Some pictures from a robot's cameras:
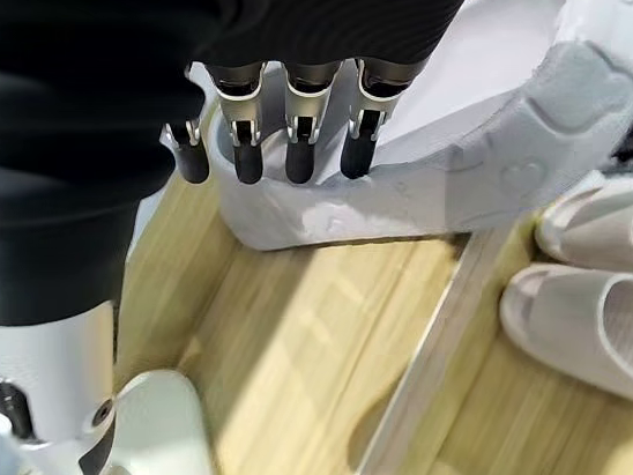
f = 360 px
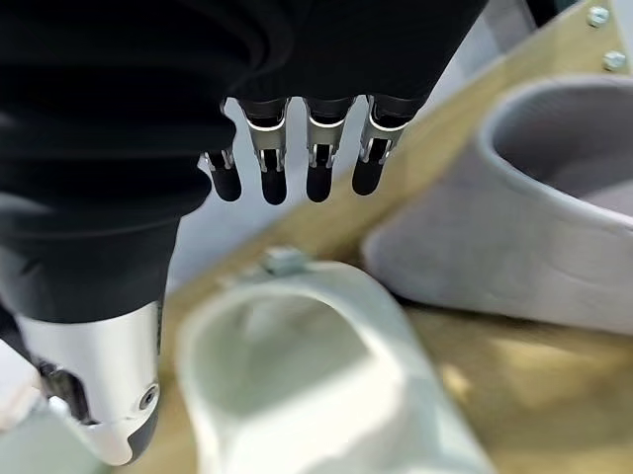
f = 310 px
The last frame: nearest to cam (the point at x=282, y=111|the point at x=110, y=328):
point at x=110, y=328
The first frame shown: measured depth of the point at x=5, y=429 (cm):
6.1
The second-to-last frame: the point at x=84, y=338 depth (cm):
6.0
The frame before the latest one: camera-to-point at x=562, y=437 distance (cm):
33.7
